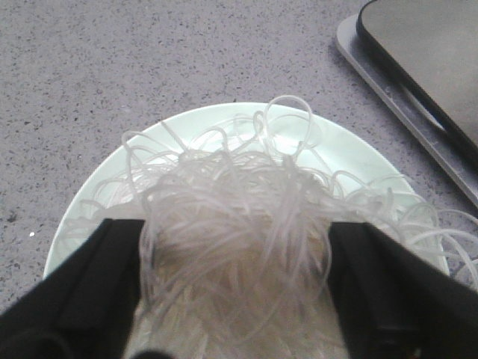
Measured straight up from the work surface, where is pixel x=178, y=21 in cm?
0.0 centimetres
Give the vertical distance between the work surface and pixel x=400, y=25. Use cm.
3.7 centimetres
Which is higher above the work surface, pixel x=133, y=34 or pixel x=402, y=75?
Pixel x=402, y=75
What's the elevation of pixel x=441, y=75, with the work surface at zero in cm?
3.6 centimetres
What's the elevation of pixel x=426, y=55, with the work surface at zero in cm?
3.6 centimetres
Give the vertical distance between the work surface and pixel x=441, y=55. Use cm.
3.6 centimetres
